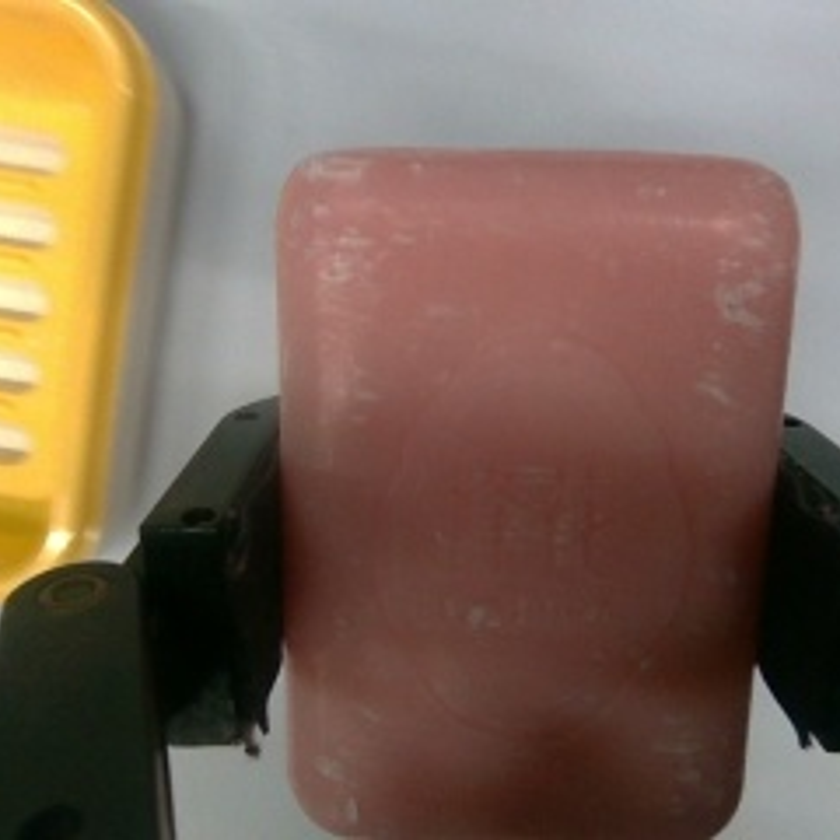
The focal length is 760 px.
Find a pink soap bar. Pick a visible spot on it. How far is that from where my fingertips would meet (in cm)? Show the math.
Where the fingertips would meet: pixel (489, 463), depth ≈ 11.2 cm
Pink soap bar: pixel (537, 295), depth ≈ 6.4 cm
Ahead = object depth - fingertip depth = 6.4 - 11.2 = -4.8 cm
Right of the fingertips ≈ 0.0 cm
Down from the fingertips ≈ -1.7 cm
Total distance = √(ahead² + right² + down²) = √((-4.8)² + 0.0² + (-1.7)²) = 5.1 cm
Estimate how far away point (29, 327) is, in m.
0.180
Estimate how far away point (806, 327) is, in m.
0.197
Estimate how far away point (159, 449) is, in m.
0.195
